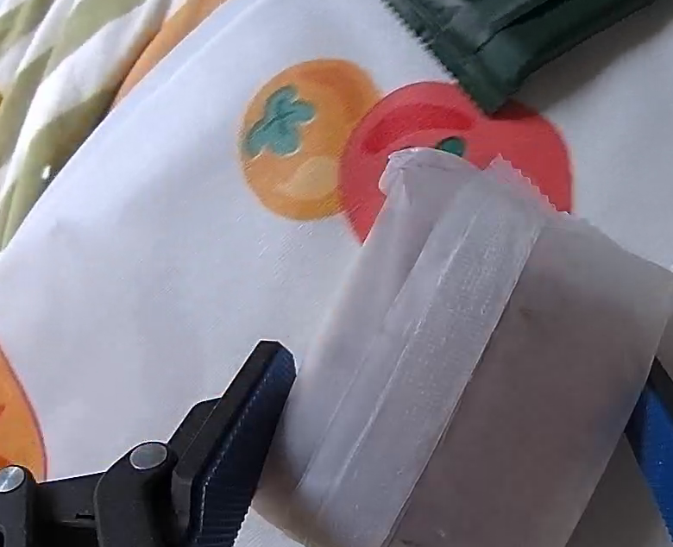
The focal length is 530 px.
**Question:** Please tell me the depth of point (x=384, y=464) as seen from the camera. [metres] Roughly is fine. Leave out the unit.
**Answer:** 0.09

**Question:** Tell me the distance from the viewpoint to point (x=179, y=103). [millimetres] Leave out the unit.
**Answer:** 156

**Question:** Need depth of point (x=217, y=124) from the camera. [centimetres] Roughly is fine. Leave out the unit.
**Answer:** 15

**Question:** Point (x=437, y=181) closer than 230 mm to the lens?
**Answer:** Yep.

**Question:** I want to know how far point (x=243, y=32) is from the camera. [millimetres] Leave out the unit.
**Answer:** 155

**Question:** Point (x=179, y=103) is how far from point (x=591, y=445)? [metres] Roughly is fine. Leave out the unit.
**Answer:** 0.15

